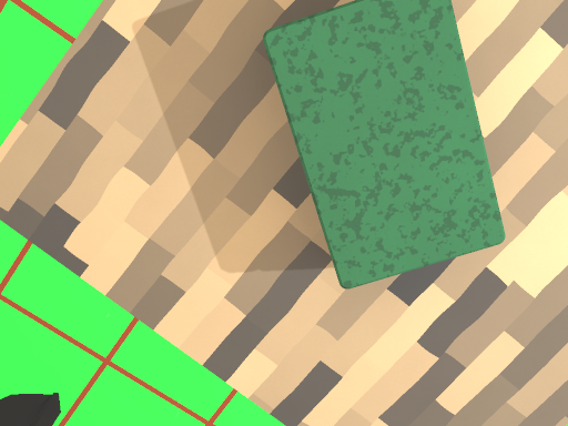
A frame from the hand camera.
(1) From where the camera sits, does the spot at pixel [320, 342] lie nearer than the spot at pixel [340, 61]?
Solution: No
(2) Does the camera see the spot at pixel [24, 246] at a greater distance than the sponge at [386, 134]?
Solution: Yes
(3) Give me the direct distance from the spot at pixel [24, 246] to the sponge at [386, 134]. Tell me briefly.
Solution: About 6.0 inches.
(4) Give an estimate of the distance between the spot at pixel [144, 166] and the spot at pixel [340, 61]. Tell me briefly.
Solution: Looks like 3.4 inches.
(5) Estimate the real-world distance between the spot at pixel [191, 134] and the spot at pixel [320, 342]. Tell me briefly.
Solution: Approximately 4.1 inches.
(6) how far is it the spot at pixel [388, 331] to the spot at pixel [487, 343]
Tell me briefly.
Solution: The distance is about 1.7 inches.
